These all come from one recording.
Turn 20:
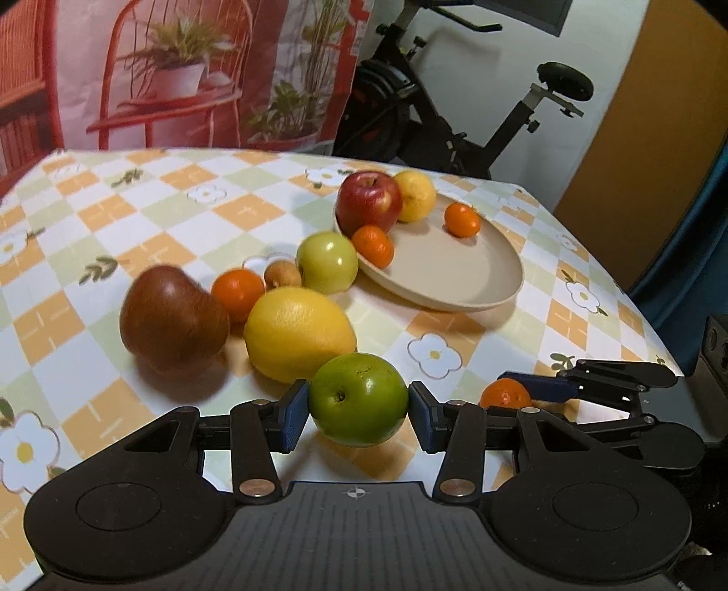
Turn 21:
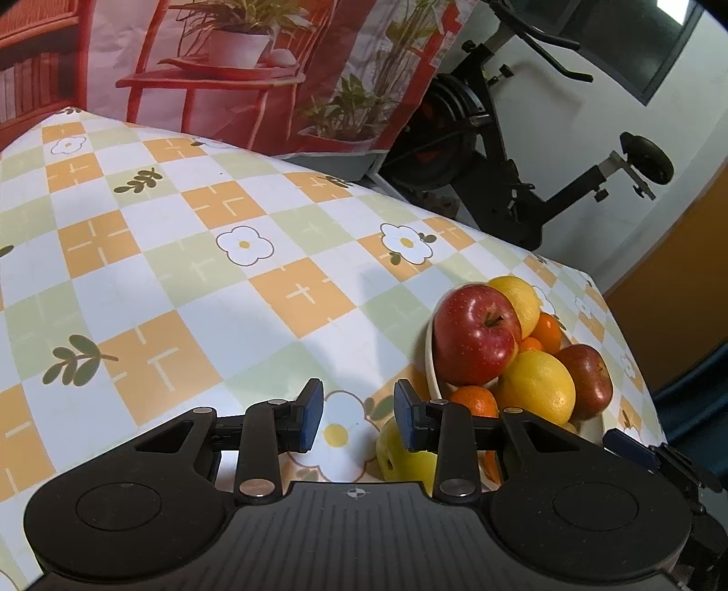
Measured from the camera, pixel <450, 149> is 110.9 centimetres away.
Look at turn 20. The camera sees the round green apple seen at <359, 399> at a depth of 12.9 centimetres.
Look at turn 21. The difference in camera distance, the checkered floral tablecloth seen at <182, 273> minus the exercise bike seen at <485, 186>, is -91.6 centimetres.
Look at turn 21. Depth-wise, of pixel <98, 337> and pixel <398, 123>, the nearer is pixel <98, 337>.
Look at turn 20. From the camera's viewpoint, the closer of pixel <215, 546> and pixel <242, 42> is pixel <215, 546>.
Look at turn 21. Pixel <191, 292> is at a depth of 19.5 centimetres.
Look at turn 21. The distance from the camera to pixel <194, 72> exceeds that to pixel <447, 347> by 30.2 centimetres.
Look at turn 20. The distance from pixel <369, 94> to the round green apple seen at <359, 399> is 135.0 centimetres.
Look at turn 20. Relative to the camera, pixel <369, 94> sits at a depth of 115.4 centimetres.
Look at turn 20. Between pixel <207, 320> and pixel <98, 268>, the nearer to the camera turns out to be pixel <207, 320>.
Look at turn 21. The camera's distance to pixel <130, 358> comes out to 15.4 centimetres.
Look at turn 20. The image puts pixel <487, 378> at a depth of 23.9 centimetres.
